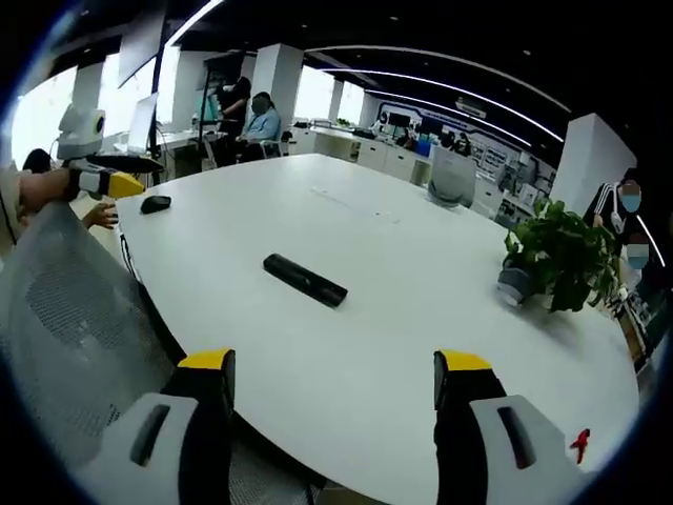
Operator: Checking: how far is the surface at x=360, y=108 from the surface at x=246, y=251? No need to be exact.
Robot: 665 cm
Operator: For this photo, is the surface at x=360, y=108 or the surface at x=327, y=71 closer to the camera?
Robot: the surface at x=327, y=71
Operator: Does the surface at x=164, y=223 lie farther from the camera than the surface at x=263, y=262? Write 1 for yes and 0 for no.
Robot: 1
Operator: How much distance separates the camera from the surface at x=466, y=359? No need to be exact.
Robot: 9 cm
Operator: What is the Euclidean distance between the surface at x=263, y=262 and the surface at x=327, y=71? No need to be exact.
Robot: 618 cm
